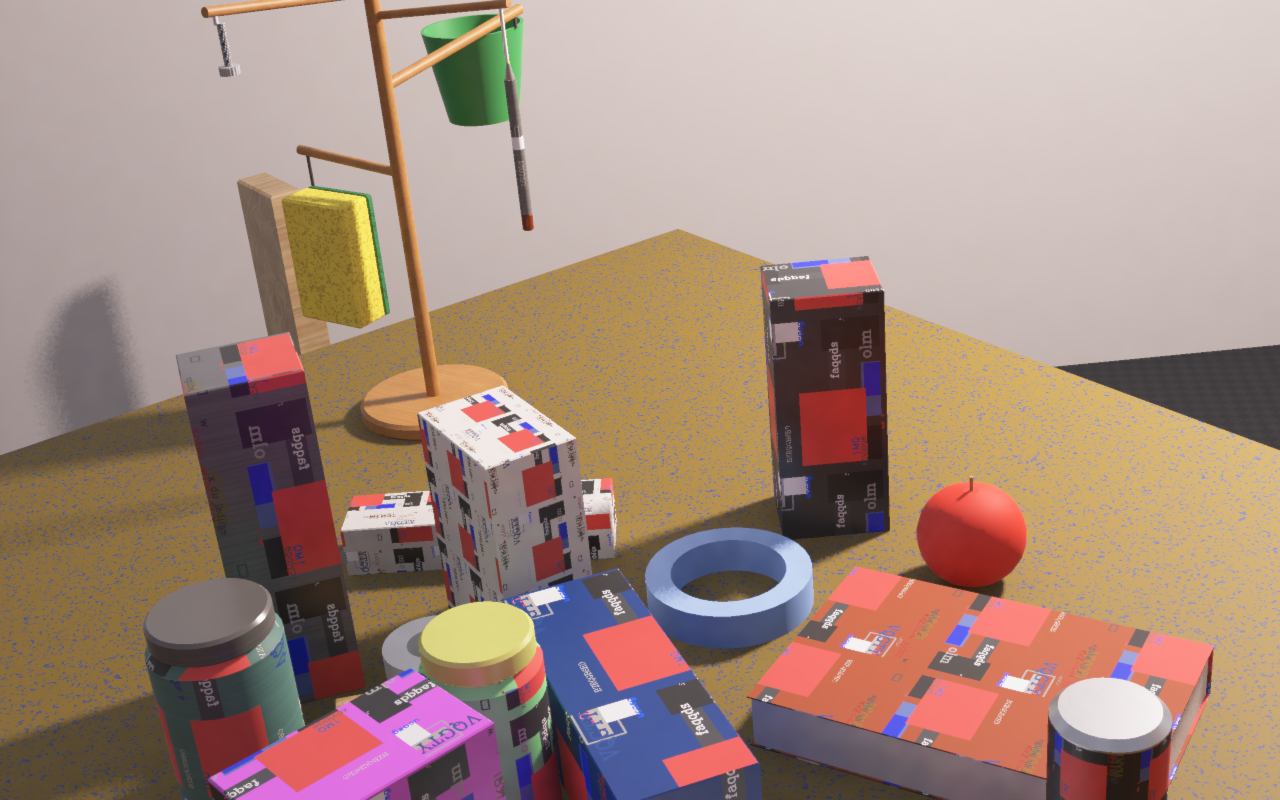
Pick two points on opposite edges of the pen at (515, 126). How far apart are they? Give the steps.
Physical span ≈ 12.9 cm
Edges: (507, 60), (528, 230)
Span in the image = √((528 - 507)² + (230 - 60)²) = 171 px
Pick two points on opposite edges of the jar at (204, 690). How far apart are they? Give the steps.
Physical span ≈ 7.3 cm
Edges: (156, 703), (291, 668)
Span in the image = √((291 - 156)² + (703 - 668)²) = 139 px
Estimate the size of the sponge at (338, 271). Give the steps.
Physical span ≈ 11.4 cm
Edges: (324, 187), (347, 325)
Span in the image = √((347 - 324)² + (325 - 187)²) = 140 px
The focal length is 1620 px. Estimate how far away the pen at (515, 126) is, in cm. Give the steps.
Depth = focal length × physical span / span in the image = 1620 × 12.9 / 171 = 122.2 cm
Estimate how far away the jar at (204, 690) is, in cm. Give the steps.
Depth = focal length × physical span / span in the image = 1620 × 7.3 / 139 = 85.1 cm
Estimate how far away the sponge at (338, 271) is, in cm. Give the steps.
Depth = focal length × physical span / span in the image = 1620 × 11.4 / 140 = 131.9 cm
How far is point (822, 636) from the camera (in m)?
0.963
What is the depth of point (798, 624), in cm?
103.5
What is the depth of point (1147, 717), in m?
0.710
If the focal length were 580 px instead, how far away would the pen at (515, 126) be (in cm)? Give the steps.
Depth = focal length × physical span / span in the image = 580 × 12.9 / 171 = 43.8 cm
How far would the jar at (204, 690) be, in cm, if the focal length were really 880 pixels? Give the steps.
Depth = focal length × physical span / span in the image = 880 × 7.3 / 139 = 46.2 cm
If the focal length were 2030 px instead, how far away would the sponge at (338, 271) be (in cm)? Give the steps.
Depth = focal length × physical span / span in the image = 2030 × 11.4 / 140 = 165.3 cm
